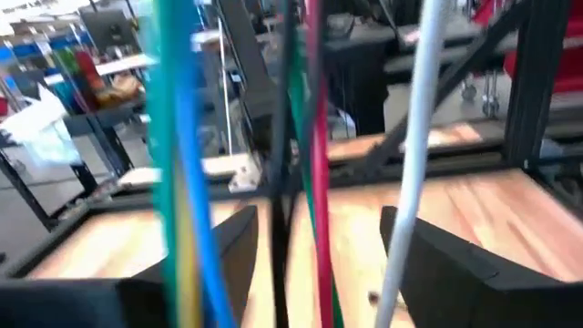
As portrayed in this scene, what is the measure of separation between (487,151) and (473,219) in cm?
14.7

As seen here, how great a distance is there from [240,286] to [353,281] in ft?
0.865

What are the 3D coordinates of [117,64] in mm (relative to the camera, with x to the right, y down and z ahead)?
(-1269, -736, 2093)

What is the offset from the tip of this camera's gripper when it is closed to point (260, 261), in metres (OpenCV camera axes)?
(-0.053, 0.099, 0.261)

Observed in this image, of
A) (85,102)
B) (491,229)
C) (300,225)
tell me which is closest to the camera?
(491,229)

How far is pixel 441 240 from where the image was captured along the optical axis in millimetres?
76

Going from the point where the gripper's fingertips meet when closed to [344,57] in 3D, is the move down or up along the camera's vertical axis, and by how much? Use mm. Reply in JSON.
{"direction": "up", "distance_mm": 277}

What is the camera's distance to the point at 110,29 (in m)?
2.980

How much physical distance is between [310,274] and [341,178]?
0.589 ft

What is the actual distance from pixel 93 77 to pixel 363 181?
150.2 cm

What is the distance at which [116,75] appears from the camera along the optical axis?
1915mm

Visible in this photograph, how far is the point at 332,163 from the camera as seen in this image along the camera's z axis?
509mm

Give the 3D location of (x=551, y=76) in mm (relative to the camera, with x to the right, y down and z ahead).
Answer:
(311, -110, 352)

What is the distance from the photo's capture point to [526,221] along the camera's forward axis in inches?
13.39

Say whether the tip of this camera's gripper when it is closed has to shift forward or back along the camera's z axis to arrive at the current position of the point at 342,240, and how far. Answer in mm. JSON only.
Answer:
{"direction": "forward", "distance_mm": 264}

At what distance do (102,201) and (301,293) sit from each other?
0.455 m

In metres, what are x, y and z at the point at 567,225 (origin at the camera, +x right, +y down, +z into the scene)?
(0.304, 0.065, 0.325)

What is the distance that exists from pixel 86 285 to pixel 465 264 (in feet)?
0.223

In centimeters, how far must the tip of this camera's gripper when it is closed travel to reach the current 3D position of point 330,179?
36.8

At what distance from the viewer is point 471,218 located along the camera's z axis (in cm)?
36.3

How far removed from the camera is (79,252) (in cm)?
45.7

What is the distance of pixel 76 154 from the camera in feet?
5.026

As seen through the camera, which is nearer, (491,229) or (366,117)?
(491,229)

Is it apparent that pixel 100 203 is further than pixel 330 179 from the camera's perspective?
Yes

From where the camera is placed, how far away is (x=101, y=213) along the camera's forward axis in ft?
1.821

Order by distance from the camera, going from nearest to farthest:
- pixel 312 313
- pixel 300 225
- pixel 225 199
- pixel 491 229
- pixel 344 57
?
pixel 312 313 < pixel 491 229 < pixel 300 225 < pixel 225 199 < pixel 344 57
